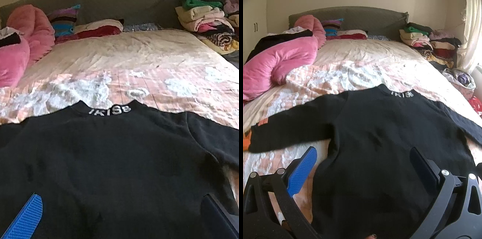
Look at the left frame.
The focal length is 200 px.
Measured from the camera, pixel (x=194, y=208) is 0.210 m away.
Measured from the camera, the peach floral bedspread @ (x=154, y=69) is 0.720 m away.
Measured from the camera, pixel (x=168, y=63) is 0.775 m away.
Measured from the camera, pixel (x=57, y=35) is 1.679 m away.
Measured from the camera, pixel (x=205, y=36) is 1.426 m away.
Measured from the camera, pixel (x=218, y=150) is 0.279 m away.
